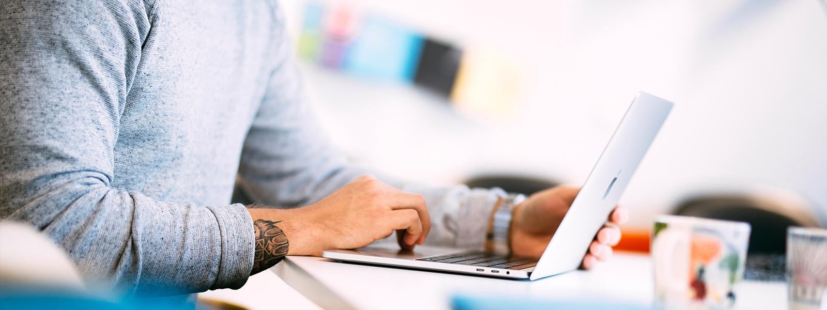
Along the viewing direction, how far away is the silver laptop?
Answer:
About 877 mm.
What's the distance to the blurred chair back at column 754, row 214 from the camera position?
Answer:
About 2023 mm.
